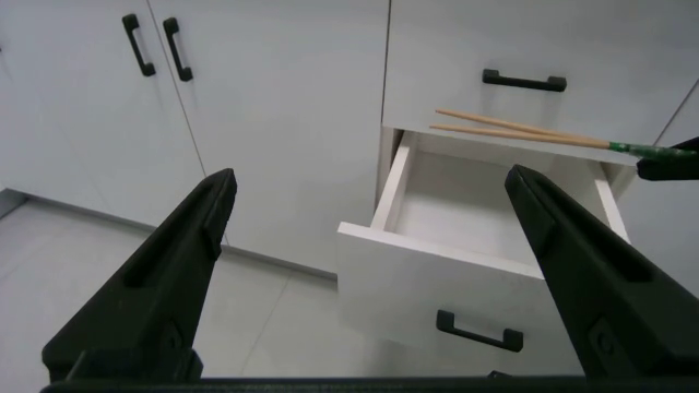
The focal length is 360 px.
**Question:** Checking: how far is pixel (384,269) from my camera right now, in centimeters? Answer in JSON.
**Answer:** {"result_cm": 41.8}

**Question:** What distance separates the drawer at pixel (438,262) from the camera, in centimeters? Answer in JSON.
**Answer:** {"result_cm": 38.5}

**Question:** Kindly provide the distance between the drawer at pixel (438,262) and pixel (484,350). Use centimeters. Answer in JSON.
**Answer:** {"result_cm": 17.4}

